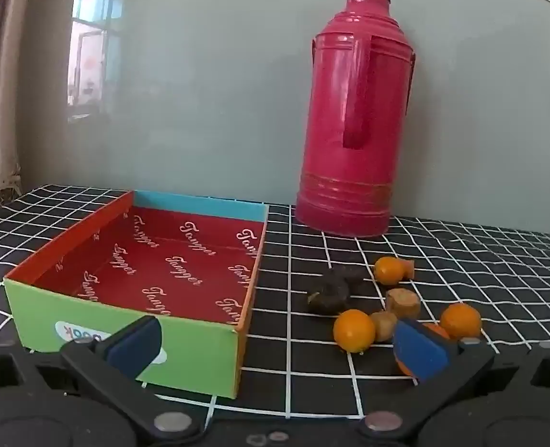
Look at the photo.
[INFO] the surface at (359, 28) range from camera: 16.1 in
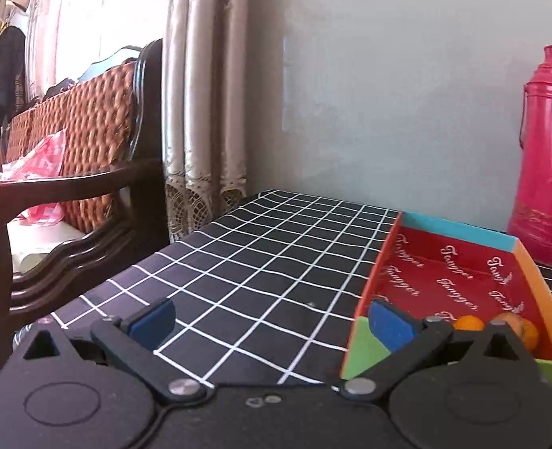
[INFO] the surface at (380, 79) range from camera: 20.3 in
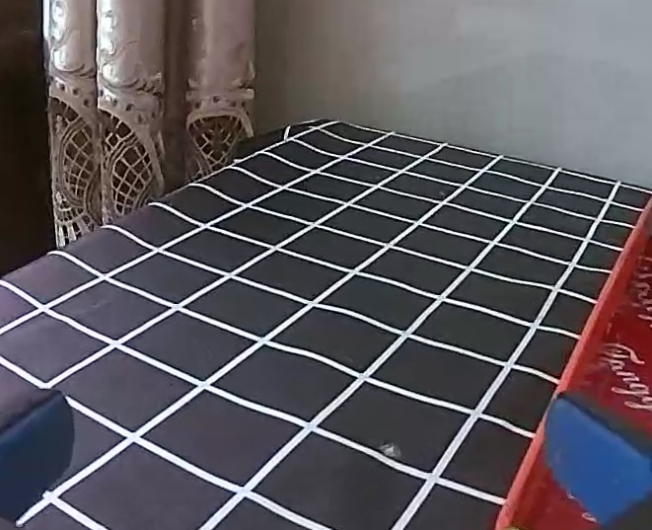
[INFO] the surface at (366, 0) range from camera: 23.5 in
